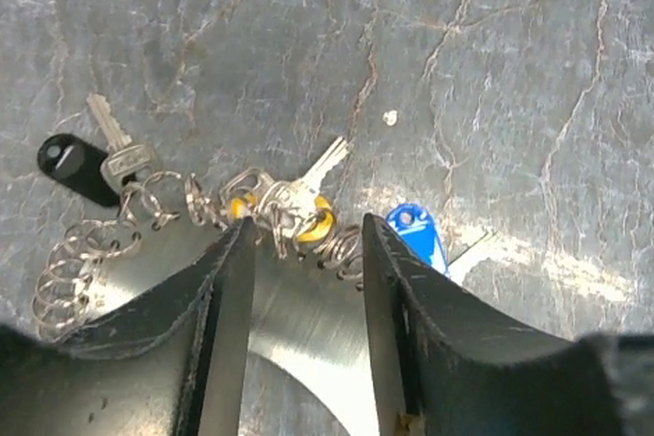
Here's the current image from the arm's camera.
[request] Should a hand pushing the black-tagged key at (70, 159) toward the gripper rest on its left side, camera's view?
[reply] yes
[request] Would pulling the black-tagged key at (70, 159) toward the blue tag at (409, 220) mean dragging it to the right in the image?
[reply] yes
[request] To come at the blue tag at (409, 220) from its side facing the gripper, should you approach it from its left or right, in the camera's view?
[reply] left
